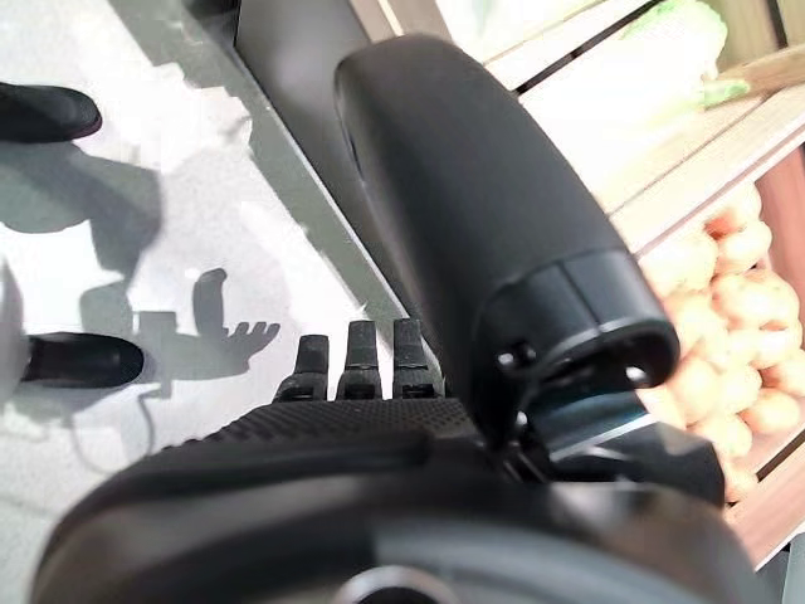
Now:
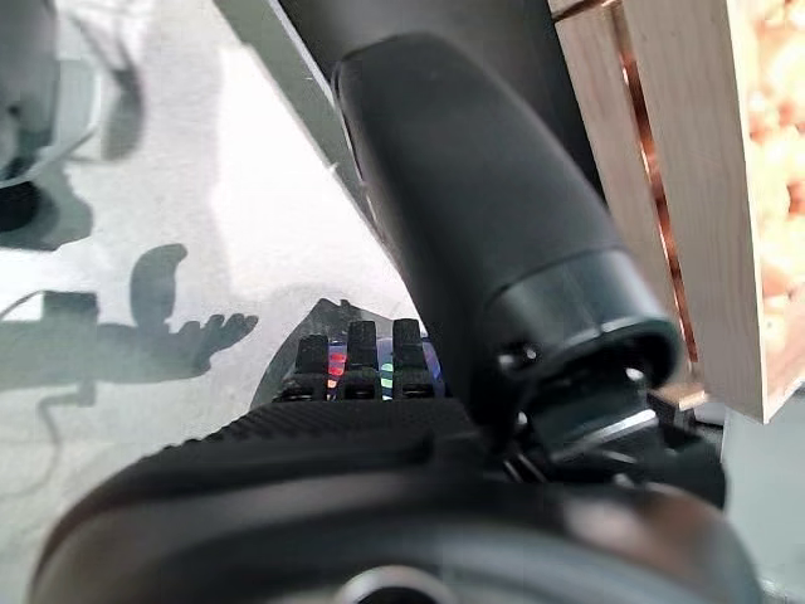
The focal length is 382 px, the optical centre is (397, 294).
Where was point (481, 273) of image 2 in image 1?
on the gripper
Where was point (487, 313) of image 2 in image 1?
on the gripper
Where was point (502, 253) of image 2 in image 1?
on the gripper
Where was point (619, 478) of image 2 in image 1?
on the gripper
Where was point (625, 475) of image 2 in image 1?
on the gripper
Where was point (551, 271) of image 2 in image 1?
on the gripper
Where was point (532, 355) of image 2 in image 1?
on the gripper
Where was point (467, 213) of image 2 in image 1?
on the gripper
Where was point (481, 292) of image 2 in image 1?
on the gripper
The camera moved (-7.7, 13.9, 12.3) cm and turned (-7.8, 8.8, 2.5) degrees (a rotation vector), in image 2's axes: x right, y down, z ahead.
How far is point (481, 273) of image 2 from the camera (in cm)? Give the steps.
Same point in image 1: it moves with the camera, so can't triangulate
Depth ≈ 5.3 cm
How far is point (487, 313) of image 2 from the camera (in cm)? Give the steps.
Same point in image 1: it moves with the camera, so can't triangulate
Depth ≈ 5.2 cm
